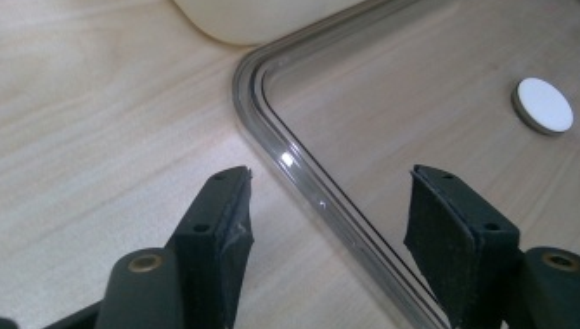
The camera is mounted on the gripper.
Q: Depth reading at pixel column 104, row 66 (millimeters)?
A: 147 millimeters.
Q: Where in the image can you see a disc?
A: column 544, row 104
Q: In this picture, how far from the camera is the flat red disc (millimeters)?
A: I don't see a flat red disc.
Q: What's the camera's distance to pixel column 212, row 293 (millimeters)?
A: I'd estimate 72 millimeters.
